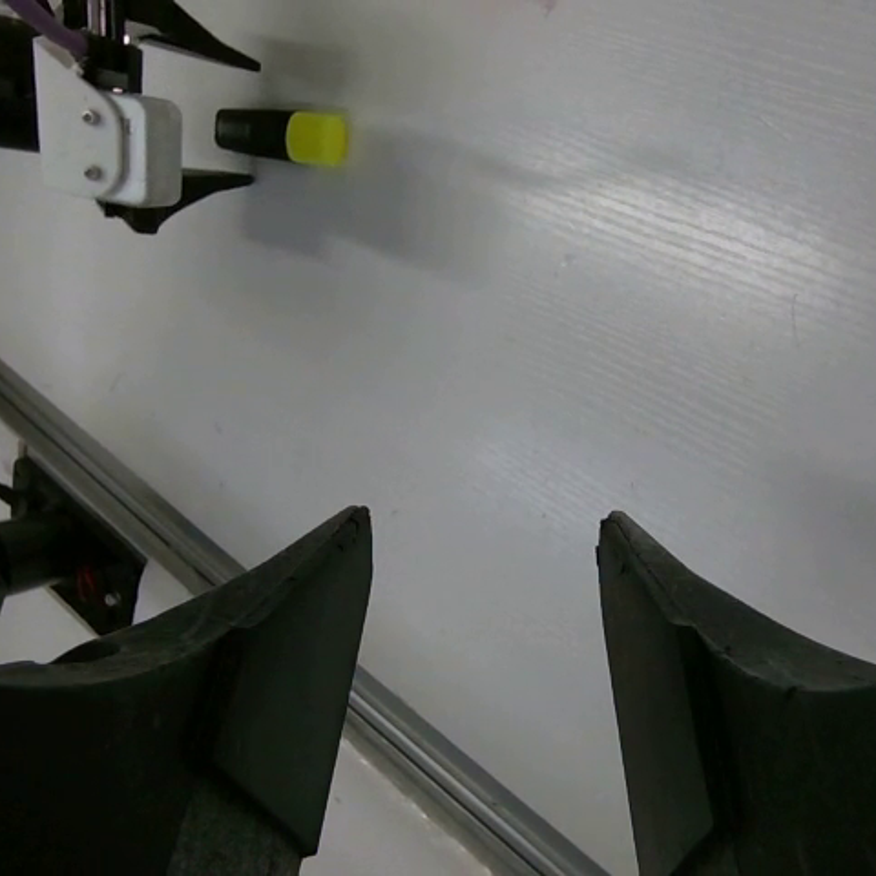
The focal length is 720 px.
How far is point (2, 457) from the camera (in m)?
0.668
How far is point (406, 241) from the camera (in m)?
0.381
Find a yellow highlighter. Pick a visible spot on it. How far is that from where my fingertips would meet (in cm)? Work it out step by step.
Where the fingertips would meet: pixel (482, 524), depth ≈ 14.9 cm
Yellow highlighter: pixel (309, 137), depth ≈ 38.3 cm
Ahead = object depth - fingertip depth = 38.3 - 14.9 = 23.4 cm
Right of the fingertips ≈ -10.3 cm
Down from the fingertips ≈ -17.8 cm
Straight-line distance = sqrt(ahead^2 + right^2 + down^2) = sqrt(23.4^2 + (-10.3)^2 + (-17.8)^2) = 31.2 cm
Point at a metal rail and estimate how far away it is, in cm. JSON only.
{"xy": [517, 840], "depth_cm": 39.7}
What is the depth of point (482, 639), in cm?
39.0
